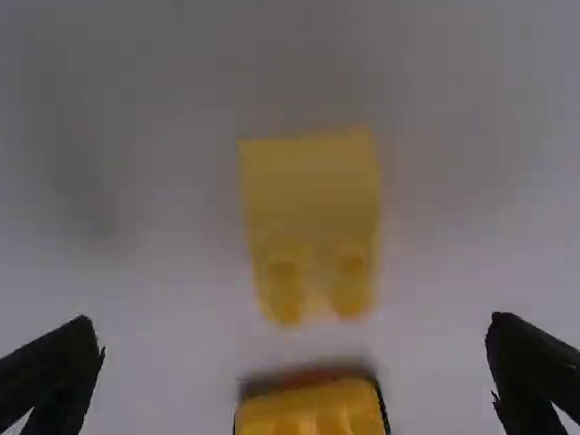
| required end effector move to reach the yellow block at (310, 219) | Right: 0 cm, up: 2 cm, forward: 2 cm |
